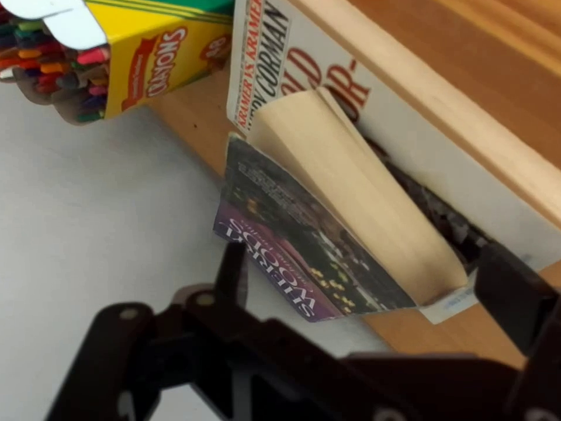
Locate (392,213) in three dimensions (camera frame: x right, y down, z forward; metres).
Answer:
(0.047, 0.001, 0.179)

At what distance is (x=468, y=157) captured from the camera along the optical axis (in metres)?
0.161

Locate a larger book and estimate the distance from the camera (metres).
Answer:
(416, 137), 0.173 metres

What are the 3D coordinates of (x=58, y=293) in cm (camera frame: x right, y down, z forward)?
(-17.0, 6.4, 32.9)

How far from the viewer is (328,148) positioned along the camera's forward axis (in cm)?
18.1

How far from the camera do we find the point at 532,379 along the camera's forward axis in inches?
3.06

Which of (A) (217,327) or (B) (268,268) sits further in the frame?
(B) (268,268)

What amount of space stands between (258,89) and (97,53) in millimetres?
84

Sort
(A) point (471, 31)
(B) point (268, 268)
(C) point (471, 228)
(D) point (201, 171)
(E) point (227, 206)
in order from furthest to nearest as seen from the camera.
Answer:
(D) point (201, 171), (B) point (268, 268), (E) point (227, 206), (C) point (471, 228), (A) point (471, 31)

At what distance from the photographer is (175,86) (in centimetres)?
26.7

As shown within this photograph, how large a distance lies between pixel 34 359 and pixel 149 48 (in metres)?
0.232

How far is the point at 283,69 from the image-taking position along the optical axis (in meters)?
0.210

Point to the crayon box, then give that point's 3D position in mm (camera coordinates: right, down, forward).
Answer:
(135, 52), at (-68, -74, 201)

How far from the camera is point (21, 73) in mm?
220

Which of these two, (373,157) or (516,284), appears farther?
(373,157)

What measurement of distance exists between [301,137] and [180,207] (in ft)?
0.786

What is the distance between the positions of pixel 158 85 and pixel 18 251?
19.8 centimetres

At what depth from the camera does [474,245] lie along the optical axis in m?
0.181

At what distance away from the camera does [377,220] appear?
0.178 metres
